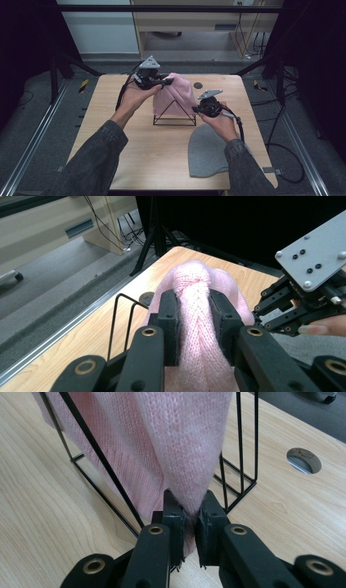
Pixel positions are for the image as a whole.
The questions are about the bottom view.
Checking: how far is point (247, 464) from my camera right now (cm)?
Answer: 25.7 cm
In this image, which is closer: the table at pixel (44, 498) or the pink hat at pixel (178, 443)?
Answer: the pink hat
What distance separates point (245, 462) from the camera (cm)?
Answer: 25.8 cm
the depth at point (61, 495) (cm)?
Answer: 21.6 cm
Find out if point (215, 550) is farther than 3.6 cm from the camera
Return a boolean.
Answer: true
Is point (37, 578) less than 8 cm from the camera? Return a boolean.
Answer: false
